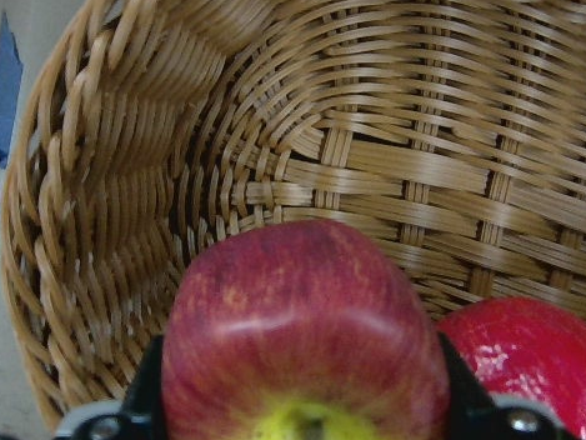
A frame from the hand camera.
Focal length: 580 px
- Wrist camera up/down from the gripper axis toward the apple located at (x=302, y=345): up
